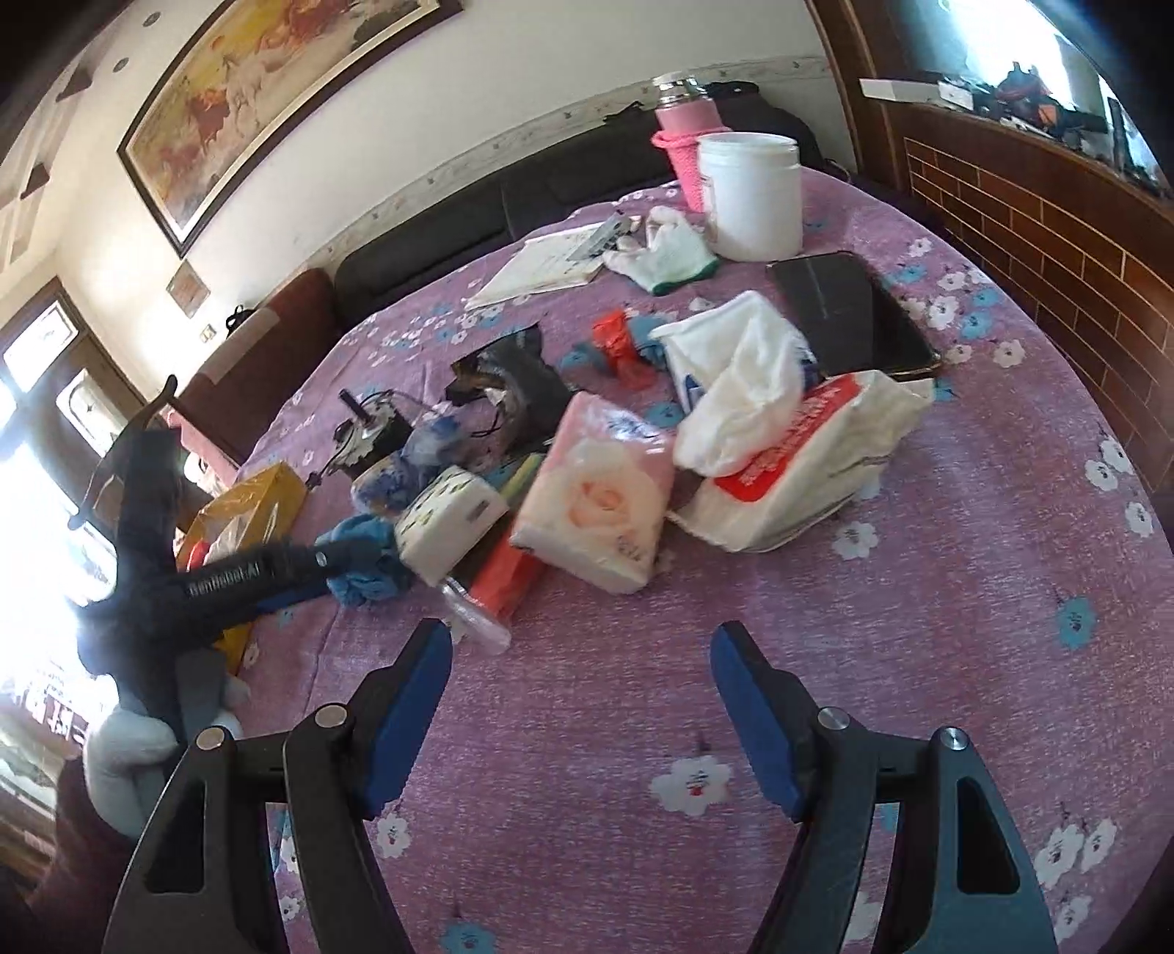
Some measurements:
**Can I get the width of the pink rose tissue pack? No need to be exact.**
~5 centimeters

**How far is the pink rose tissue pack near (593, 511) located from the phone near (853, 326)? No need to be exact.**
~20 centimeters

